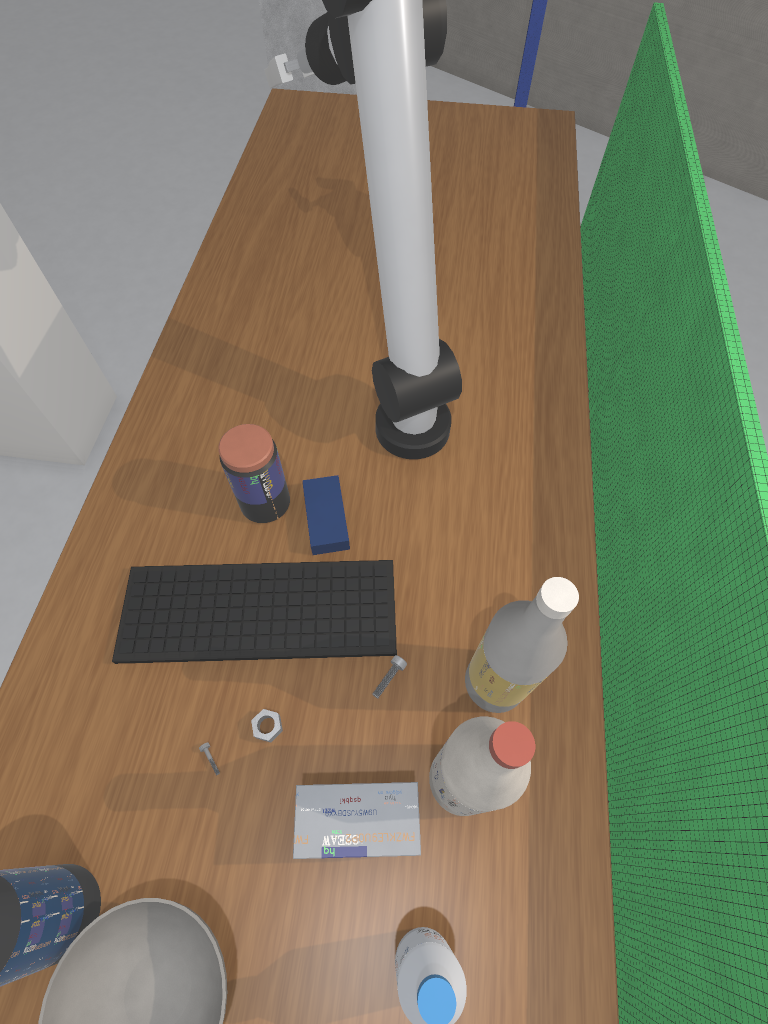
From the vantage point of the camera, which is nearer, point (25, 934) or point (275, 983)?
point (25, 934)

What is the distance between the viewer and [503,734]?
409 mm

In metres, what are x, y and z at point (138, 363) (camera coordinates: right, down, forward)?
(-0.879, -0.532, 2.060)

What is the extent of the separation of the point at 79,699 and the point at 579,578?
665 millimetres

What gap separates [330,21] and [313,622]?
682mm

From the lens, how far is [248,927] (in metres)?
0.599

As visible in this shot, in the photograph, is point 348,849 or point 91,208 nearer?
point 348,849

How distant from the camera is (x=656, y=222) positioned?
102.6 centimetres

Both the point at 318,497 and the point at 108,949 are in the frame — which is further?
the point at 318,497

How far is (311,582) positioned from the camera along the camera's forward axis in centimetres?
76.9

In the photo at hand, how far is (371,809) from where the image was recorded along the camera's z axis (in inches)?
22.89

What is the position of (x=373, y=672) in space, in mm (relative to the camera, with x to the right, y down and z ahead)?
(-13, 203, 728)

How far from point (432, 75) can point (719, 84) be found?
1442 millimetres

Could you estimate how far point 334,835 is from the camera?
0.570 m

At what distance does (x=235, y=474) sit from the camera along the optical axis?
2.363ft

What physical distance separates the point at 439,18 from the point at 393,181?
0.169 meters

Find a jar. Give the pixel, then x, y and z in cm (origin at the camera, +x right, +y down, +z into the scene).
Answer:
(254, 472), at (-16.2, -4.9, 72.0)

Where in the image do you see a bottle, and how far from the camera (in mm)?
(482, 766), 457 mm

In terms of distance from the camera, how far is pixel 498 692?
621 mm
